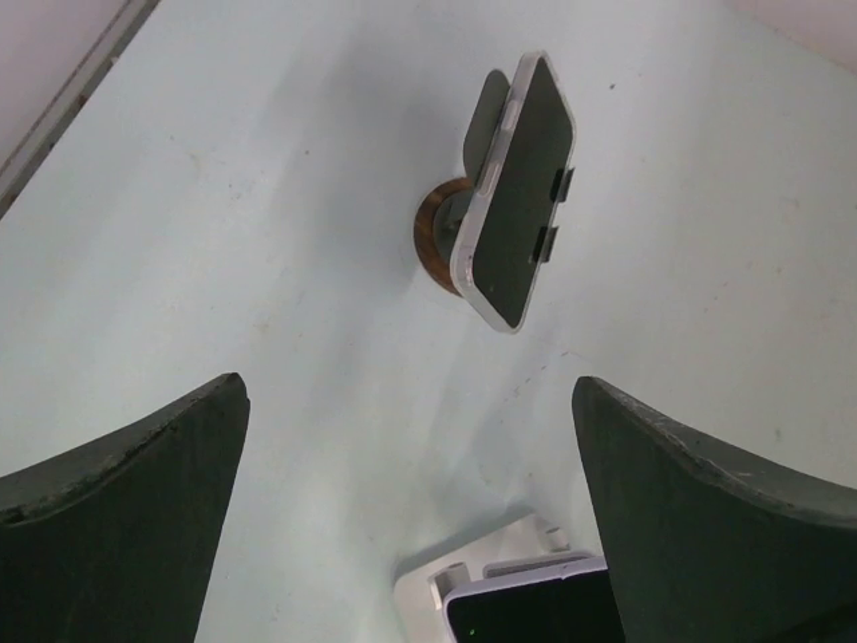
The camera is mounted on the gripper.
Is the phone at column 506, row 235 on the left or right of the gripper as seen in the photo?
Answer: right
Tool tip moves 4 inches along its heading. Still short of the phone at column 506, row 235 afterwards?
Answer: yes
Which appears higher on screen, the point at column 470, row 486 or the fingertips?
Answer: the fingertips
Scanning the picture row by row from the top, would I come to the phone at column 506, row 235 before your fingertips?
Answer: yes
